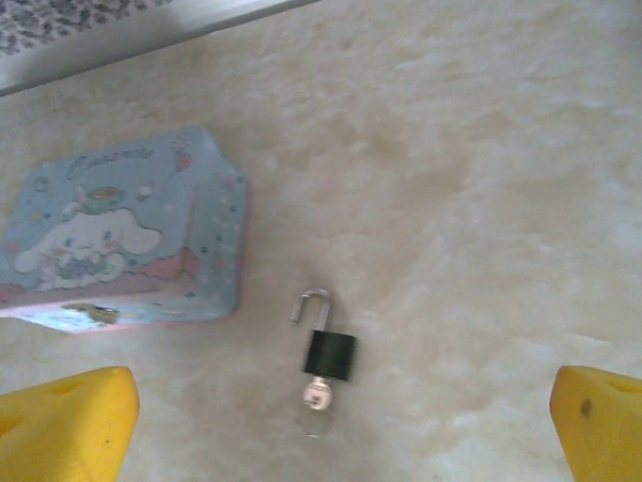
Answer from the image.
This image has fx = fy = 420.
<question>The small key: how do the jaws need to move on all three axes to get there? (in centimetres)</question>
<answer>left 2.0 cm, down 14.2 cm, forward 12.1 cm</answer>
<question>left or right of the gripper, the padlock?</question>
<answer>left</answer>
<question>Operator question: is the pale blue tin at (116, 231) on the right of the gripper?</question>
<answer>no</answer>
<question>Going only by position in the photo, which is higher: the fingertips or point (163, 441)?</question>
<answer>the fingertips</answer>
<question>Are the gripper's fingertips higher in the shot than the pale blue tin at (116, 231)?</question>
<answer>no</answer>
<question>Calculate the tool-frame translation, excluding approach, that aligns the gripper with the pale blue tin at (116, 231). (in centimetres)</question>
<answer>left 15.6 cm, down 5.5 cm</answer>
